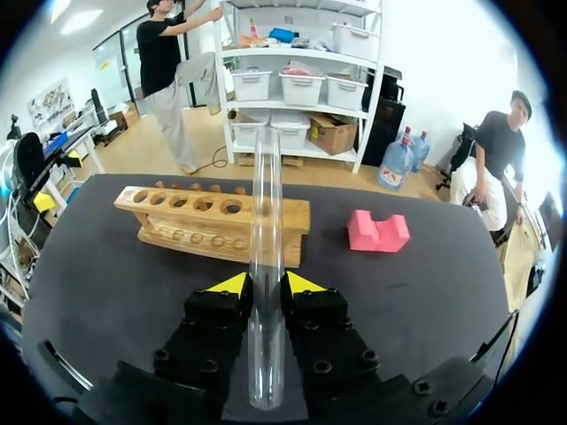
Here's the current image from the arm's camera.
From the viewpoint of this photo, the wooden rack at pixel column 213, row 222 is 17 cm away.
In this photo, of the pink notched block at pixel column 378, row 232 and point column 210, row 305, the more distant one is the pink notched block at pixel column 378, row 232.
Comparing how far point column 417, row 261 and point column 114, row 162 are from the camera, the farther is point column 114, row 162.
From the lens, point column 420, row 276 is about 20 cm away.
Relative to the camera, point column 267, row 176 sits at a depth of 12 cm.
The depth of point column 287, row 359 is 14 cm.
